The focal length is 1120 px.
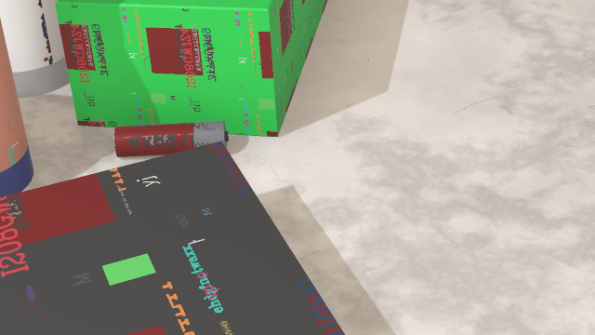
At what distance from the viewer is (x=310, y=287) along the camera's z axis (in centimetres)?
37.8

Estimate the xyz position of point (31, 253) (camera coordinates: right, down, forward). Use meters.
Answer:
(-0.096, 0.031, 0.400)

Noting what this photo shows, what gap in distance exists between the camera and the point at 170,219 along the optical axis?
16.27 inches

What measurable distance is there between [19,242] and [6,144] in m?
0.085

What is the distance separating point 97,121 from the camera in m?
0.534

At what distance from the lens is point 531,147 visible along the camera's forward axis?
503mm

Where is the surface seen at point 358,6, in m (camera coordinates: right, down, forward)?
(0.034, -0.090, 0.628)

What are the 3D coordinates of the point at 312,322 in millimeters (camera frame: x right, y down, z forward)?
(5, 50, 363)

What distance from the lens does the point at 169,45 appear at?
1.649ft

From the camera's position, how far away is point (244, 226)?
16.03 inches

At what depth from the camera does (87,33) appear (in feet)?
1.664

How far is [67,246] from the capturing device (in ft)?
1.322

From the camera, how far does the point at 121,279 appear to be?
38.6 centimetres
